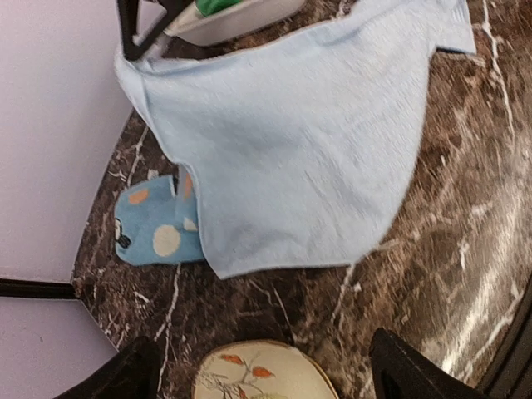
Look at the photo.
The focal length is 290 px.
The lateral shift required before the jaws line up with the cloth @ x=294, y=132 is 35 mm right.
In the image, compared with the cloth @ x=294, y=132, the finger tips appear lower.
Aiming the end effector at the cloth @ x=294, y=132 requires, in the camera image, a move up.
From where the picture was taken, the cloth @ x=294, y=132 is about 303 mm away.
